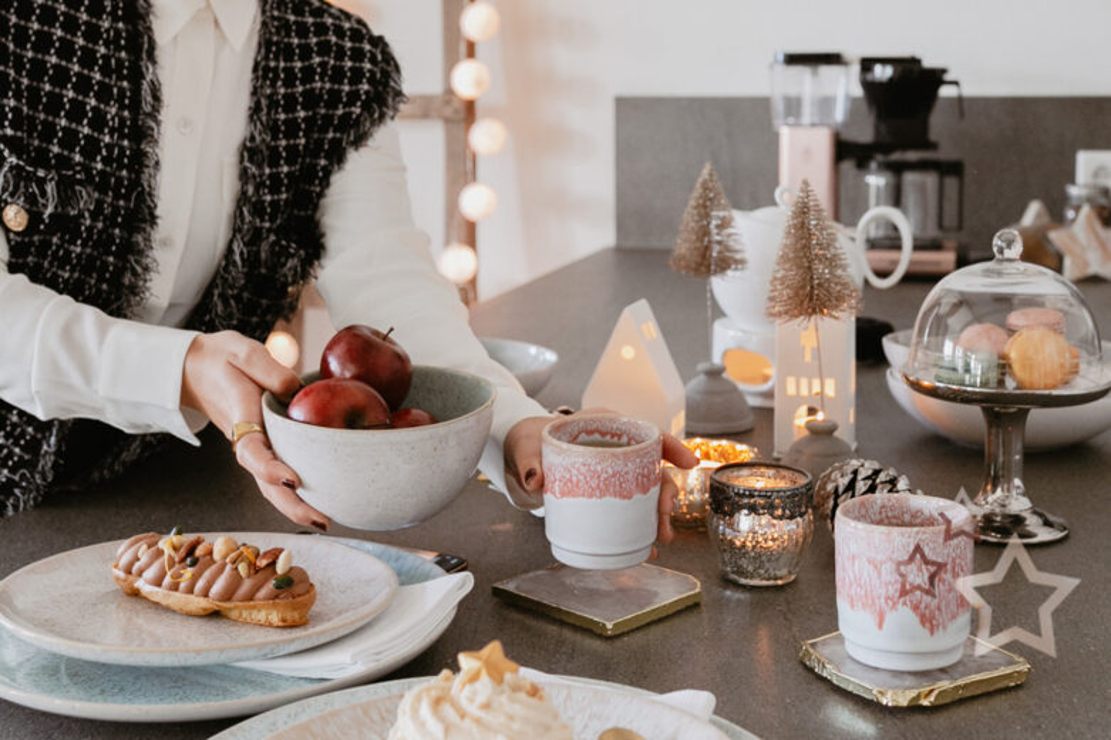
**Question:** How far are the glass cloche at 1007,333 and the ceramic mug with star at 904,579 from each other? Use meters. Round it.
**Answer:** 0.31 meters

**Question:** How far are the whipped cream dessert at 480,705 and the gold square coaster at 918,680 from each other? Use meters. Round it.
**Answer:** 0.29 meters

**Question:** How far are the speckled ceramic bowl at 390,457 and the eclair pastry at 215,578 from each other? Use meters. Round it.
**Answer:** 0.13 meters

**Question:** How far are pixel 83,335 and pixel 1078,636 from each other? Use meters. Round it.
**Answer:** 0.69 meters

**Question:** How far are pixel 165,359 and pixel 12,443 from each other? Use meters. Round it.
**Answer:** 0.22 meters

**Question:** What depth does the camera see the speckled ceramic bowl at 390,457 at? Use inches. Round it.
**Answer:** 48 inches

